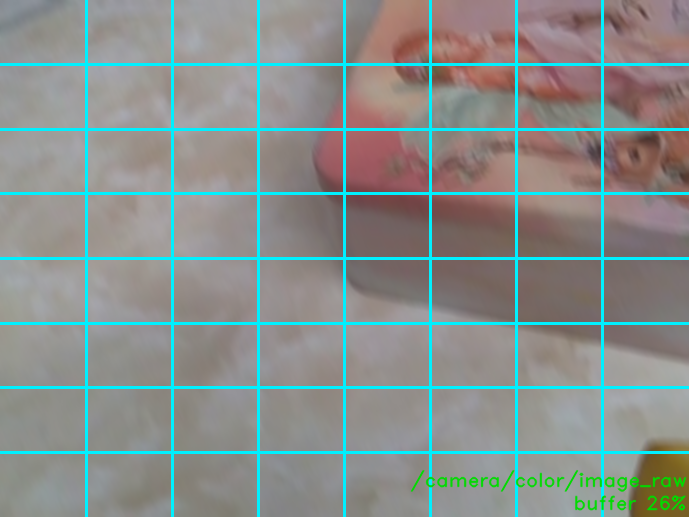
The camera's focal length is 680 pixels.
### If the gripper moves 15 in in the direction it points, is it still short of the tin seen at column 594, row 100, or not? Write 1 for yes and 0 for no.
0

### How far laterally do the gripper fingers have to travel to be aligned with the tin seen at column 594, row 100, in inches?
4.4 to the right

